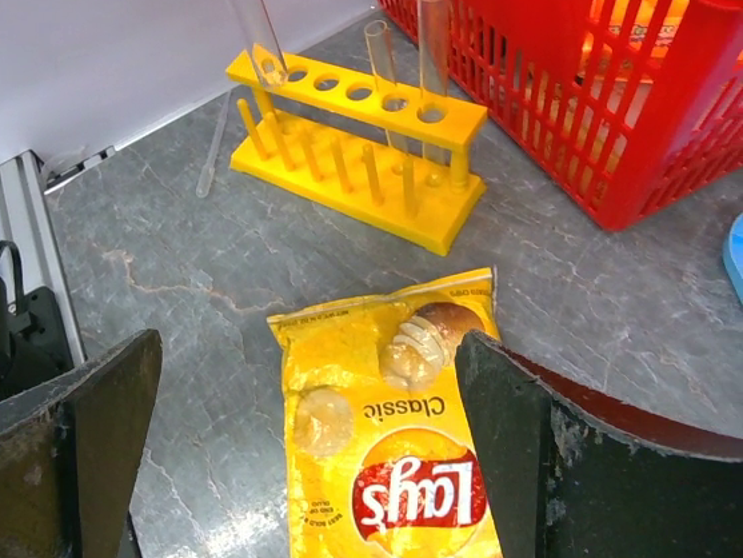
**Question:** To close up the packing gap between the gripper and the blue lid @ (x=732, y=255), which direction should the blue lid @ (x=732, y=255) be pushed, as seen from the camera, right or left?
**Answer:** left

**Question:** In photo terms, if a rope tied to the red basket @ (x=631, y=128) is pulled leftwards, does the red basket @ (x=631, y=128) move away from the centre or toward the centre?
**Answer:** toward the centre

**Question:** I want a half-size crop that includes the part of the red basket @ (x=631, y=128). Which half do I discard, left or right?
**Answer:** left

